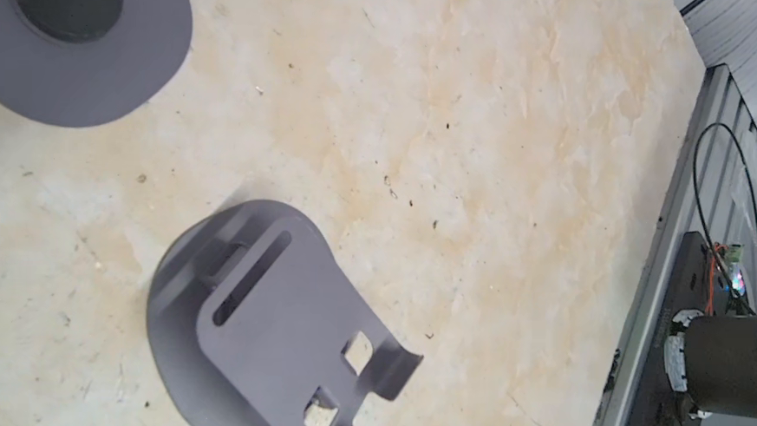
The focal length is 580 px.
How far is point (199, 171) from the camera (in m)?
0.227
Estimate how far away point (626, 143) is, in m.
0.453
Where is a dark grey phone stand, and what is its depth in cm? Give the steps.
Location: (257, 316)
Edge pixels: (156, 271), (392, 399)
Apparent span = √((392 - 156)² + (399 - 271)²) = 268 px
Actual span ≈ 10.5 cm
Distance = focal length × actual span / apparent span = 580 × 10.5 / 268 = 22.7 cm
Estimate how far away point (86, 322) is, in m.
0.193
